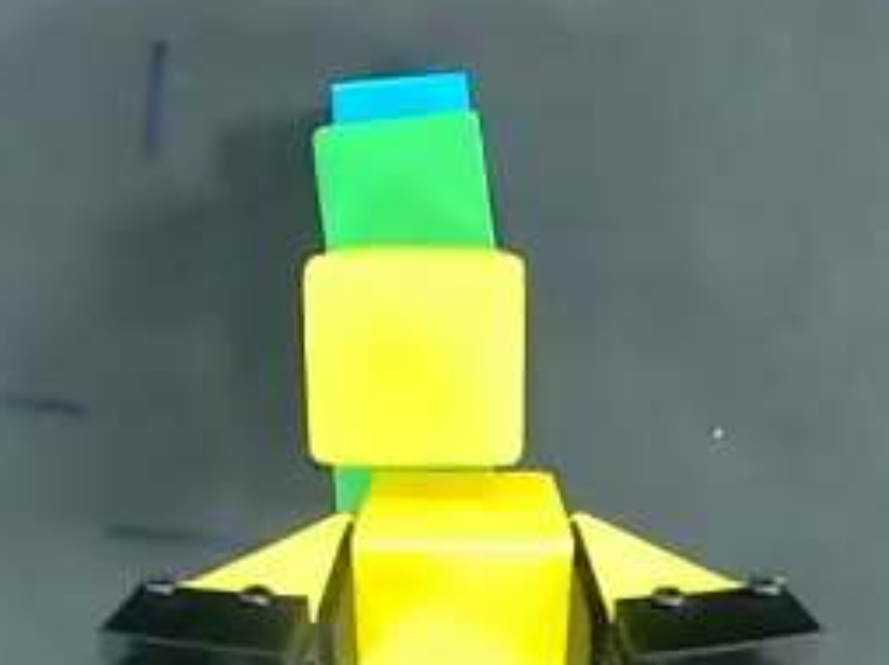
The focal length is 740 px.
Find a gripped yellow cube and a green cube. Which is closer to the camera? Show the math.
Gripped yellow cube: at (463, 554), depth ≈ 9.3 cm
Green cube: at (400, 180), depth ≈ 13.0 cm
Compare the depths: 9.3 < 13.0
Answer: gripped yellow cube
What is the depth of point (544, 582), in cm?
9.3
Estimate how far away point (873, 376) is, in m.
0.20
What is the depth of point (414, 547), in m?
0.09
